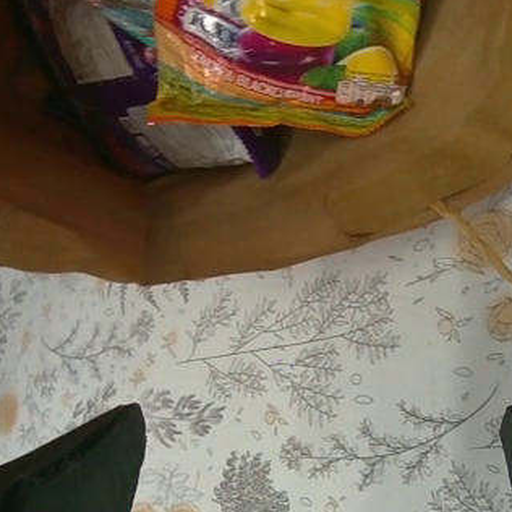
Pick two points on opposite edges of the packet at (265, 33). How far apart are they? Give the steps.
True size ≈ 12.5 cm
Edges: (156, 29), (414, 40)
Size in the image = √((414 - 156)² + (40 - 29)²) = 258 px
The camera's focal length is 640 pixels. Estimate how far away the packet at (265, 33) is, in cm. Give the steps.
Distance = focal length × true size / size in the image = 640 × 12.5 / 258 = 31.0 cm
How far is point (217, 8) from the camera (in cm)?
28.7
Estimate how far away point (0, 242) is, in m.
0.245
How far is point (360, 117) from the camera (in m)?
0.324
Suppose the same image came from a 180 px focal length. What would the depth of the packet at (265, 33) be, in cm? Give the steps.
Distance = focal length × true size / size in the image = 180 × 12.5 / 258 = 8.7 cm
